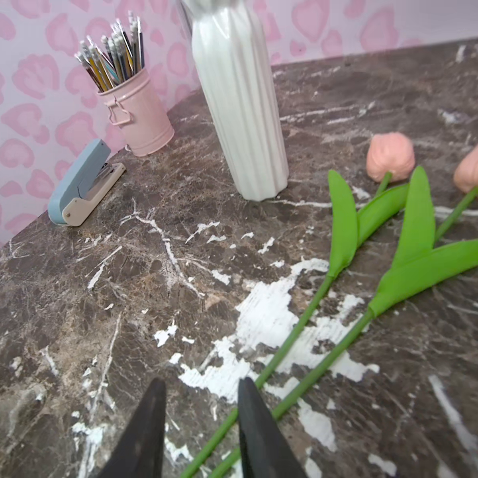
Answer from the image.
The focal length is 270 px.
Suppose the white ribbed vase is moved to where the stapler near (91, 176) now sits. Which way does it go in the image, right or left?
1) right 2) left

2

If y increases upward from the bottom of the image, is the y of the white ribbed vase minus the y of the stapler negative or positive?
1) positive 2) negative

1

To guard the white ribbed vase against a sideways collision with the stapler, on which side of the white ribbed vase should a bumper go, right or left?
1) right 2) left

2

